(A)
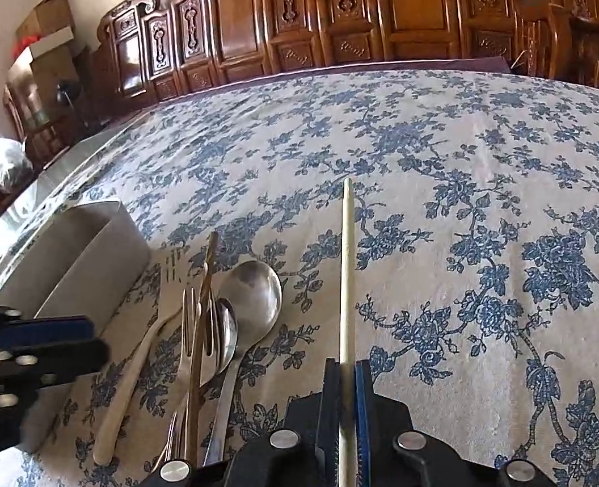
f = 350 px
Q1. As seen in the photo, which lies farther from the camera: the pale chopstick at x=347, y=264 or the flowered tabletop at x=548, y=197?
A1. the flowered tabletop

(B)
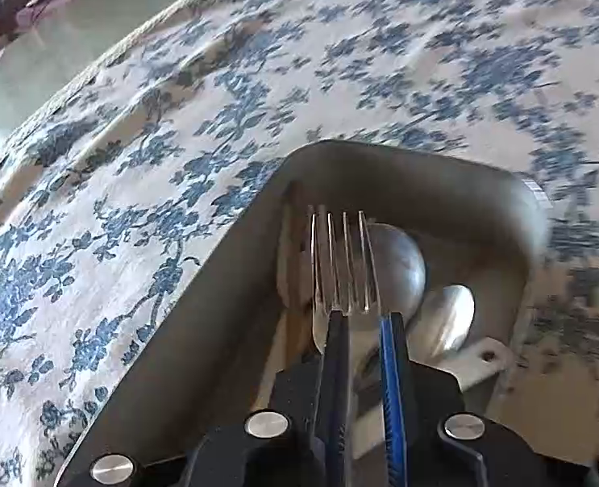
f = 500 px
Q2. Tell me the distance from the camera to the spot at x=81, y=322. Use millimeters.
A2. about 262 millimeters

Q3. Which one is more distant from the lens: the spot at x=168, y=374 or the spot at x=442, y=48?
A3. the spot at x=442, y=48

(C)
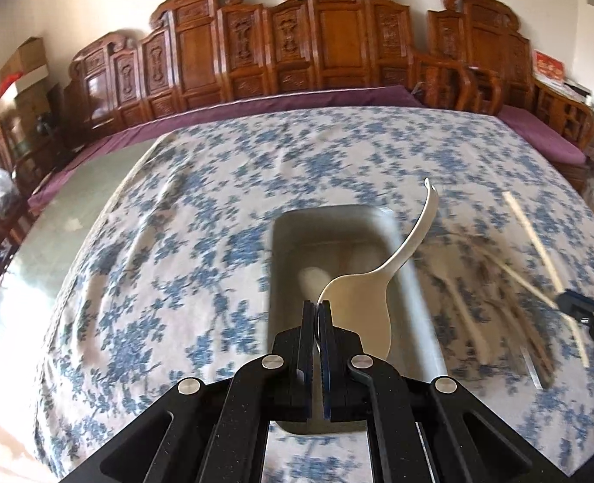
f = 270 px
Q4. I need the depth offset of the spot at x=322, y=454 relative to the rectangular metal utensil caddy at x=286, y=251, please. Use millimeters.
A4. about -124 millimeters

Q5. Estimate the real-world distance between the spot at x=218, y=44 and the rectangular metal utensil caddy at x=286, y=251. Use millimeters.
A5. about 1261 millimeters

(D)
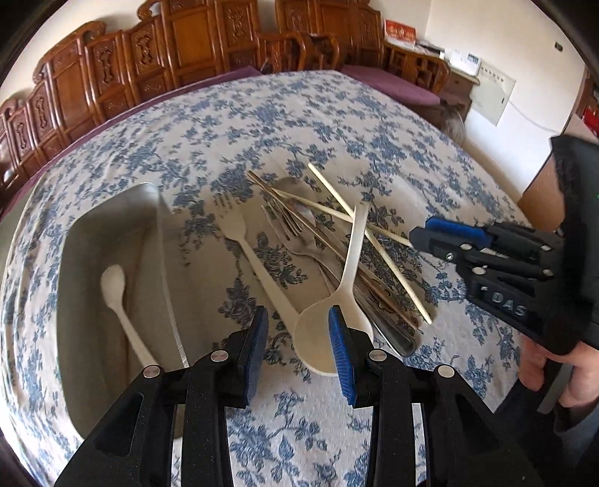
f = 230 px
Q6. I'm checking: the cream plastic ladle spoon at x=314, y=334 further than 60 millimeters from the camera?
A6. yes

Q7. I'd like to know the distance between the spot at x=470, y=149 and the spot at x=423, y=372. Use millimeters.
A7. about 1911 millimeters

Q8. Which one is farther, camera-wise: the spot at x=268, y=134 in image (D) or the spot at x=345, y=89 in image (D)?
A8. the spot at x=345, y=89 in image (D)

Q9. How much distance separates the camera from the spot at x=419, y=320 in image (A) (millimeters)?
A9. about 168 millimeters

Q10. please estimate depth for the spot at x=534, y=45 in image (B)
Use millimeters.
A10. about 350 millimeters

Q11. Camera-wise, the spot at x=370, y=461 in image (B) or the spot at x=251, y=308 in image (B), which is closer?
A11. the spot at x=370, y=461 in image (B)

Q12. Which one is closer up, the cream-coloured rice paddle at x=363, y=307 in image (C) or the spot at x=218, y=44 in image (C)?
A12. the cream-coloured rice paddle at x=363, y=307 in image (C)

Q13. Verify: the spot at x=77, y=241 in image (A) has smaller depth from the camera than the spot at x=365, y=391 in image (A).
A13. no

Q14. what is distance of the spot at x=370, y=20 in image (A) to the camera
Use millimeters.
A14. about 1015 millimeters

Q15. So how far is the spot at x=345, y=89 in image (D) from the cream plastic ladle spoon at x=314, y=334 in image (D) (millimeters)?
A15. about 551 millimeters

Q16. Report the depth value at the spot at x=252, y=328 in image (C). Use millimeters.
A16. about 245 millimeters

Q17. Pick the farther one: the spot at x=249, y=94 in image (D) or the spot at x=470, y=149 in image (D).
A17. the spot at x=470, y=149 in image (D)

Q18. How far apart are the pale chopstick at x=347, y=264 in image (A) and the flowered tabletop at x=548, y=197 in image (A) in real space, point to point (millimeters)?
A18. about 182 millimeters

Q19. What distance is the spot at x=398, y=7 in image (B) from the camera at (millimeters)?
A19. about 442 millimeters

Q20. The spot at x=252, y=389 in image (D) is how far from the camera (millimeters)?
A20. about 72 millimeters

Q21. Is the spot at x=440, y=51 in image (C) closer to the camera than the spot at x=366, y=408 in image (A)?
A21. no

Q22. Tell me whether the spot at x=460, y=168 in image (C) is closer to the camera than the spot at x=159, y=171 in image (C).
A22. yes

